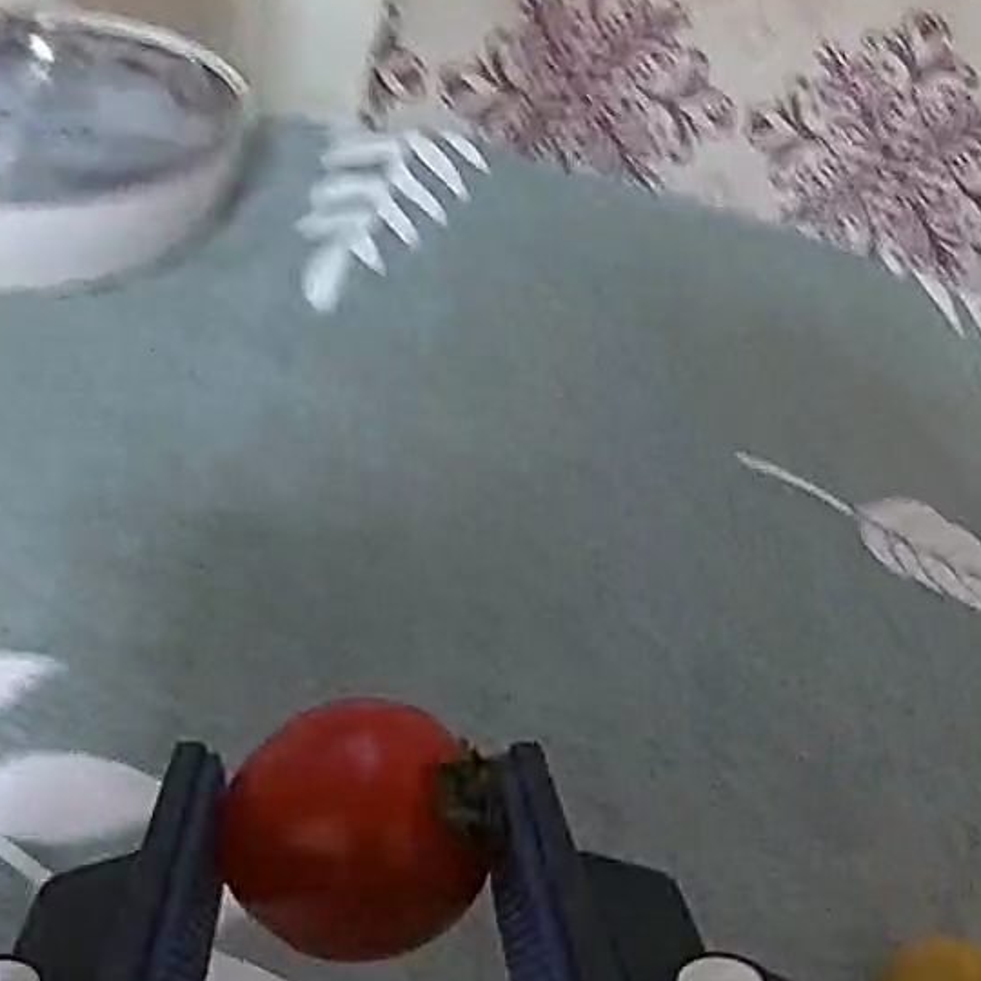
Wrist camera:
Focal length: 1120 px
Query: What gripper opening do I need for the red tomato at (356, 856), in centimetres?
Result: ~2.8 cm
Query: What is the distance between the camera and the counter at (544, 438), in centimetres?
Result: ~28.8 cm
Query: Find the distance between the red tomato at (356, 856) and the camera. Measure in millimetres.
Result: ~109 mm
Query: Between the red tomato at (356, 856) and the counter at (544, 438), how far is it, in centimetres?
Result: ~19.3 cm
